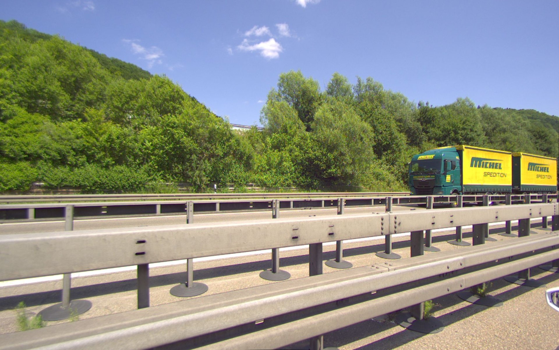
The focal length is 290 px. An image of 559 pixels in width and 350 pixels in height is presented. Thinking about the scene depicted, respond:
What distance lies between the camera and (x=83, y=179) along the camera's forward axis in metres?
17.9

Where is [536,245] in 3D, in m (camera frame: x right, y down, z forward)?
(3.37, 0.86, 3.79)

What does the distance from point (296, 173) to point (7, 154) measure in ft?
67.3

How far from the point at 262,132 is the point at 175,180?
13.5m

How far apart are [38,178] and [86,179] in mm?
2423

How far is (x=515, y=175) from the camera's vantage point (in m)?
23.2

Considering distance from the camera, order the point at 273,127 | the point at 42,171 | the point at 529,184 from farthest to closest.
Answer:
the point at 273,127
the point at 529,184
the point at 42,171

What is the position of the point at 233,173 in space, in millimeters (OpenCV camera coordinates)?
(-4024, -243, 24029)

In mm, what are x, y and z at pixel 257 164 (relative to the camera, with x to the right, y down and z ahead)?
(-2135, -1041, 25608)

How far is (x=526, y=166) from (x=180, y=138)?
93.4 feet

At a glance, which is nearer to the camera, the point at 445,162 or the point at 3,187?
the point at 3,187

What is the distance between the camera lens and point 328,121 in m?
30.0

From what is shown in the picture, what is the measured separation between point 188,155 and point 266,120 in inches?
600

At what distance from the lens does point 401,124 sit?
4516 cm

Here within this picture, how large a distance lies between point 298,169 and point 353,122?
7025 millimetres

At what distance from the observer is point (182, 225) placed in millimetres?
9196

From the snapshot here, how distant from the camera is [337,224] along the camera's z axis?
5189mm

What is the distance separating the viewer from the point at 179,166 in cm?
2154

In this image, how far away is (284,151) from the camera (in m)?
27.1

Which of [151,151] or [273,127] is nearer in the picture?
[151,151]

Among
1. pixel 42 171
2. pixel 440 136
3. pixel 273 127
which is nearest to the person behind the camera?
pixel 42 171

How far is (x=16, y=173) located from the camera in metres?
16.4

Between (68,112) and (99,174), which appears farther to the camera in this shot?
(68,112)
